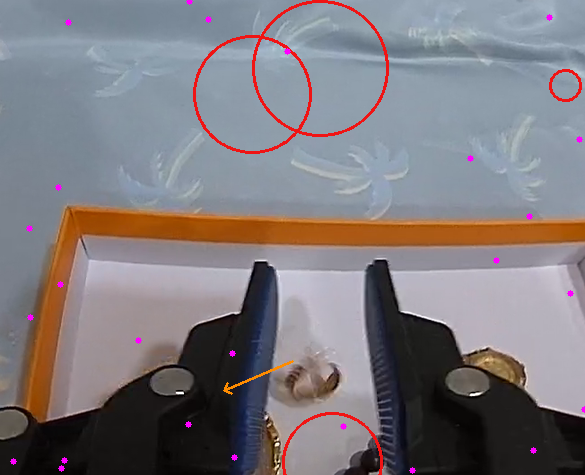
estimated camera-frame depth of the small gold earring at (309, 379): 0.180 m
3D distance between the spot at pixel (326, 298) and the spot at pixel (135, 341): 0.068 m
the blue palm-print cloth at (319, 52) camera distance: 0.274 m
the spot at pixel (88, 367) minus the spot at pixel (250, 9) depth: -0.097 m
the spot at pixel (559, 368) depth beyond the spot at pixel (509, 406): 0.114 m
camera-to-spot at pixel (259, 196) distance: 0.223 m
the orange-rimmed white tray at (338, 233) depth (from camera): 0.186 m
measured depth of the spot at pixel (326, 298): 0.196 m
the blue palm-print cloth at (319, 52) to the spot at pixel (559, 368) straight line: 0.192 m
